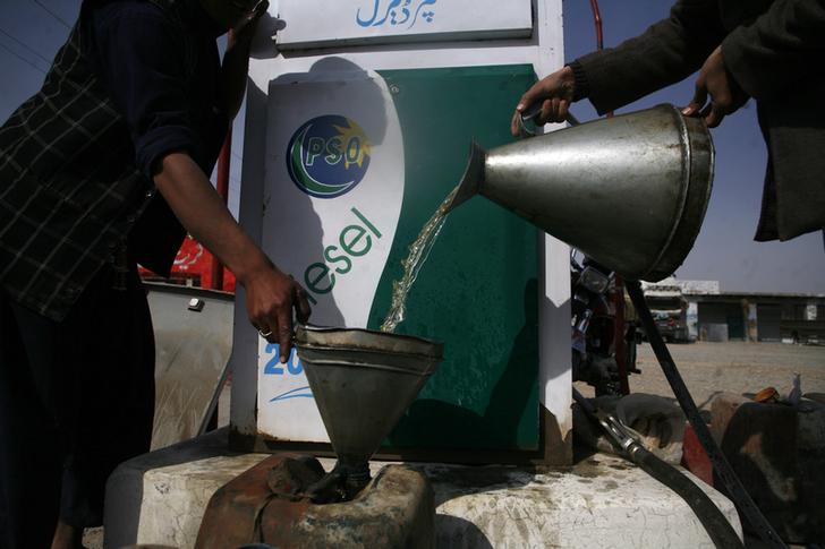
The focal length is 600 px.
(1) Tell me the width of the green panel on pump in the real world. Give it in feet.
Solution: The green panel on pump: about 1.2ft.
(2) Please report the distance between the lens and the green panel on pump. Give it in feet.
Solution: Roughly 4.6ft from the viewpoint.
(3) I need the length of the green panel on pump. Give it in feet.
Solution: Somewhere around 2.9ft.
